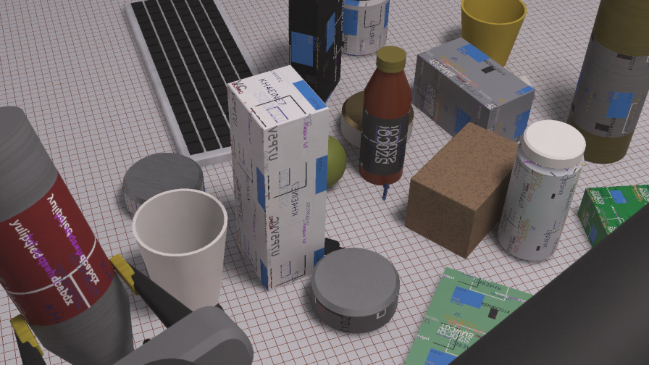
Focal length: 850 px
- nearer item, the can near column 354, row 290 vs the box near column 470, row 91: the can
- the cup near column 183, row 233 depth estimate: 820 mm
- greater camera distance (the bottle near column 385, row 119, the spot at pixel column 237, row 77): the spot at pixel column 237, row 77
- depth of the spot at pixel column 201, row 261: 747 mm
